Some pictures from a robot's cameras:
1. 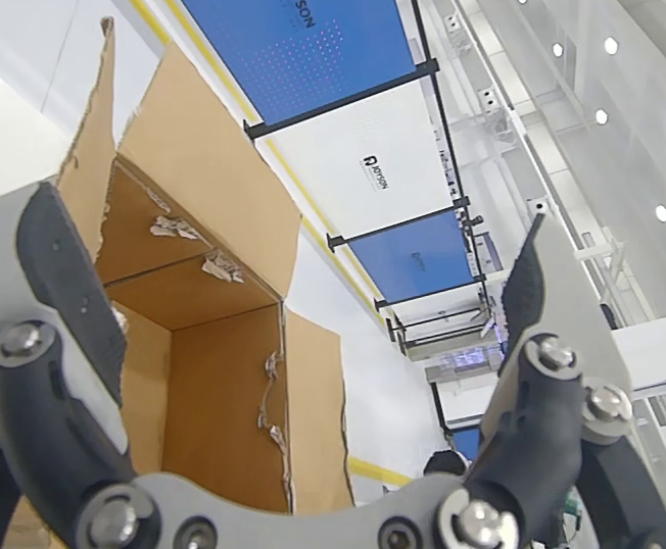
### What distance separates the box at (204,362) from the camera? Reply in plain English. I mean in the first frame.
Close to 0.59m.

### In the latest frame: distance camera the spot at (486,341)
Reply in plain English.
The spot at (486,341) sits about 5.68m away.

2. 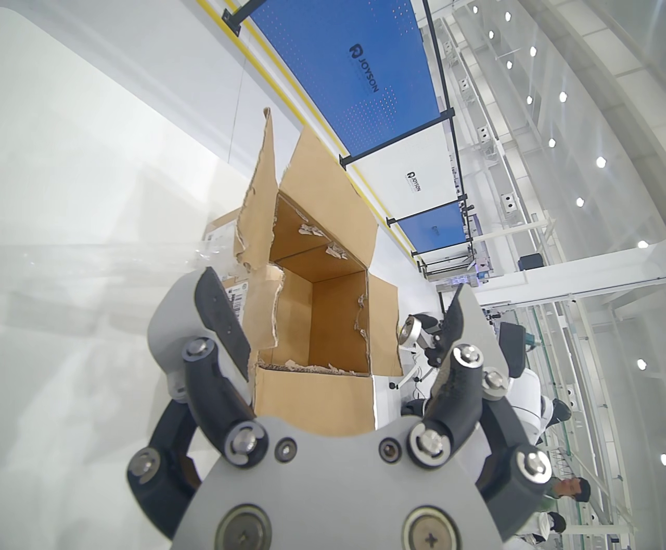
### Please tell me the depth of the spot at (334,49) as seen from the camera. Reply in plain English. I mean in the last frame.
Depth: 1.74m.

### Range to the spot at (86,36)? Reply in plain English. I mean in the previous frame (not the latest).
The spot at (86,36) sits about 1.58m away.

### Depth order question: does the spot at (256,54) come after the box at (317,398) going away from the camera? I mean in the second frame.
yes

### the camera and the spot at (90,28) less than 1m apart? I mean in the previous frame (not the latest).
no

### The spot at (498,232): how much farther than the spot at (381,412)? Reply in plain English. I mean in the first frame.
Just about 1.74m.

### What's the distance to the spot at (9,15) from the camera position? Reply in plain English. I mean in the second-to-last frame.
It's 1.24m away.

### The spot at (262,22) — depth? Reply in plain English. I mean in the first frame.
That's 2.23m.

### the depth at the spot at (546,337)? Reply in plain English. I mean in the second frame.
5.45m.

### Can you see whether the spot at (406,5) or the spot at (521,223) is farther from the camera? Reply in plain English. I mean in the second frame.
It's the spot at (521,223).

